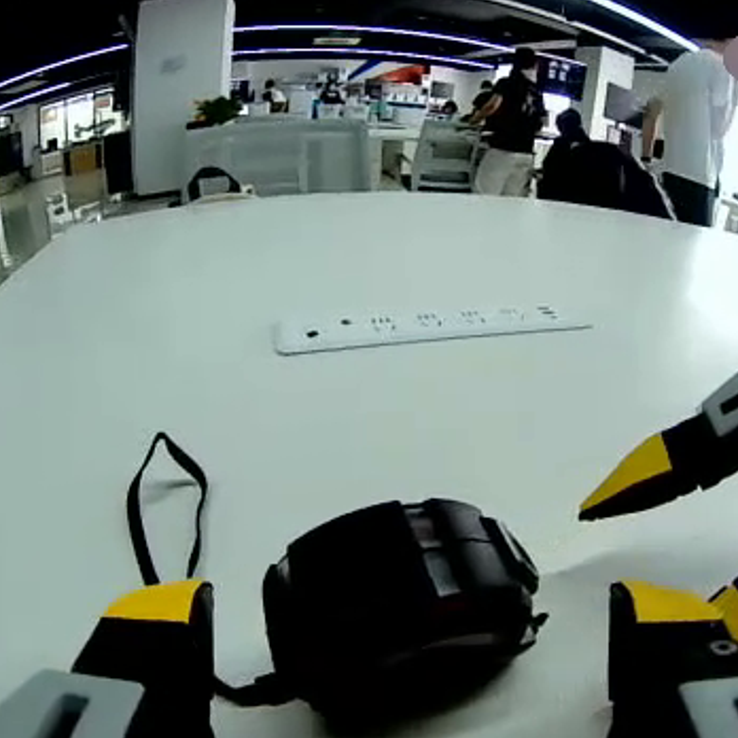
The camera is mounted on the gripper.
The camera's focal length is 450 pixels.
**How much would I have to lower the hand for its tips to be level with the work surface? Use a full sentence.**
The tool tip's height over the work surface is 7.0 cm.

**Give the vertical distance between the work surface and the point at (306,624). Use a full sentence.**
The point at (306,624) is 6.2 cm above the work surface.

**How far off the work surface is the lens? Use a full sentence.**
The camera is 18.3 cm above the work surface.

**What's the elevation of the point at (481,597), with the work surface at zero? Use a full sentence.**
The point at (481,597) is 7.5 cm above the work surface.

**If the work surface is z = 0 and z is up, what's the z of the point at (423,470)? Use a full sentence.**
The point at (423,470) is 0.0 cm above the work surface.

